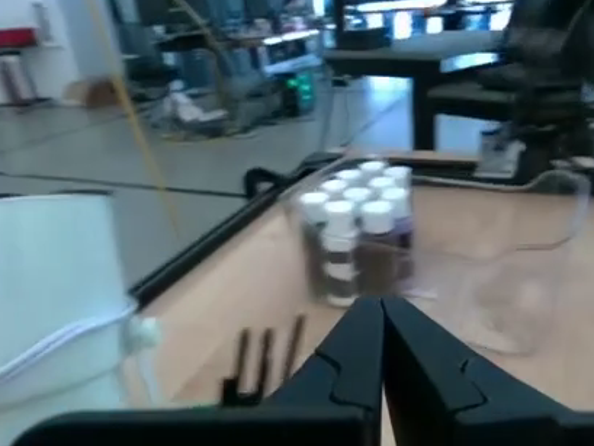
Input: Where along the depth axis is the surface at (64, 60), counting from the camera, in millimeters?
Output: Roughly 5732 millimeters
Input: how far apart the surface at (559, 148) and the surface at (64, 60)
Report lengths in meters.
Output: Roughly 6.228 meters
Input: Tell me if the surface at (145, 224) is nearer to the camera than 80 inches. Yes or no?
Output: No
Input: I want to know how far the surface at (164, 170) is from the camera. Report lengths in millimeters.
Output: Roughly 3792 millimeters
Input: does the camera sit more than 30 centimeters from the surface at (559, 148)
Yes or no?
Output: Yes
